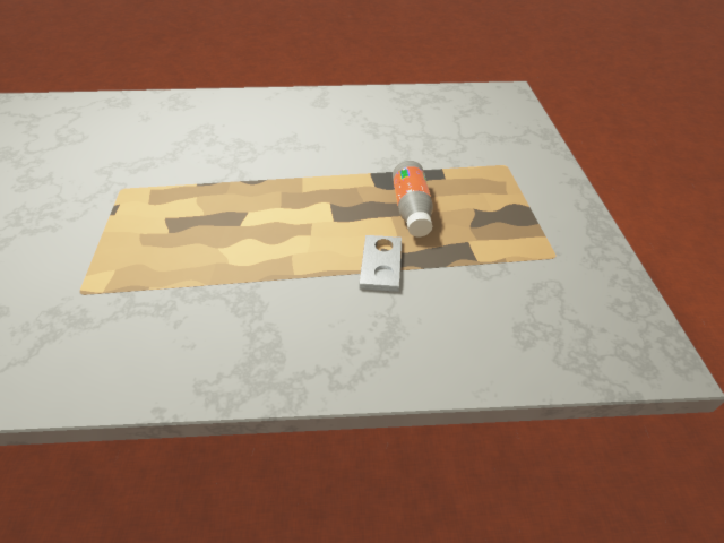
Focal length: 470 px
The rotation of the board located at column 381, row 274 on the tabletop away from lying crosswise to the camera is 85°.
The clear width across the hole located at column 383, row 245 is 2 cm.
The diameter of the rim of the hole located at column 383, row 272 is 2 cm.
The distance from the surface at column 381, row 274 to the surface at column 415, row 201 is 11 cm.
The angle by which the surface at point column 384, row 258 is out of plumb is 90°.
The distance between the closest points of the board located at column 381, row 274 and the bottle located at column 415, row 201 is 1 cm.
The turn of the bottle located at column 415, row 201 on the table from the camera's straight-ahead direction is 4°.
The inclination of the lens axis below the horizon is 47°.
